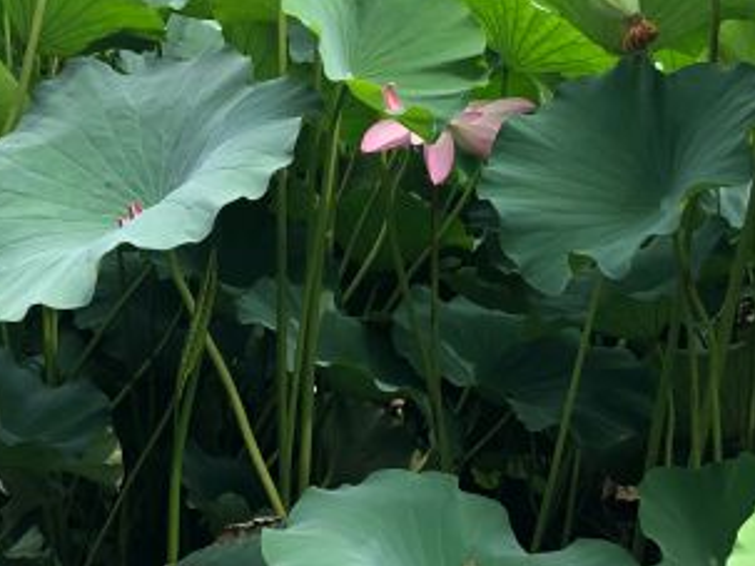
So how long's the pink lotus flower at <452, 138>?
Answer:
In the real world, the longest dimension of the pink lotus flower at <452, 138> is about 0.22 metres.
